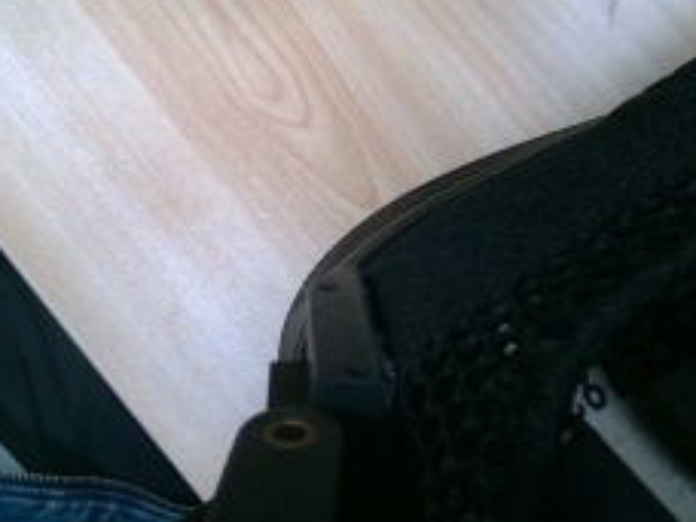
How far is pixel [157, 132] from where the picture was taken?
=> ~24.0 centimeters
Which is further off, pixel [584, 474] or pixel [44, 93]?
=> pixel [44, 93]
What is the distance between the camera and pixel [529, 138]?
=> ~23.1 centimeters
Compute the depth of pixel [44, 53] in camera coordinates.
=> ~24.1 centimeters
